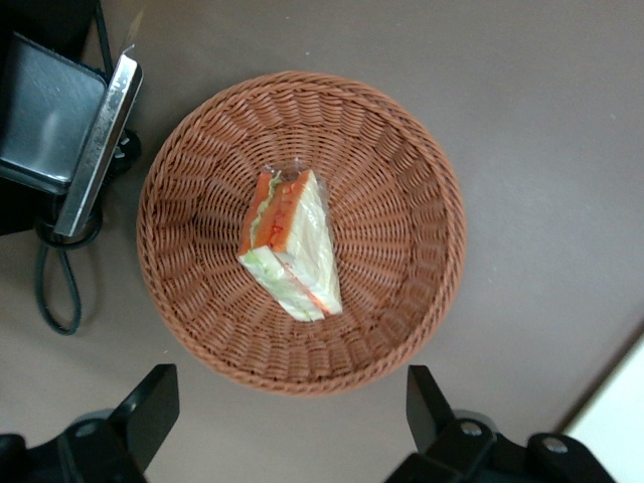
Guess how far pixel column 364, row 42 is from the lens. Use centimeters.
About 36.2 cm from the camera.
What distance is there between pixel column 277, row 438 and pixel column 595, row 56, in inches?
20.1 in
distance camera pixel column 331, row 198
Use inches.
Estimated at 14.5 in.
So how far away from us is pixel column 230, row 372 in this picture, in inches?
Around 14.6 in.
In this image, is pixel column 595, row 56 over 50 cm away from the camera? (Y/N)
N
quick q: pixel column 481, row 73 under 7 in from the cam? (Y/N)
N
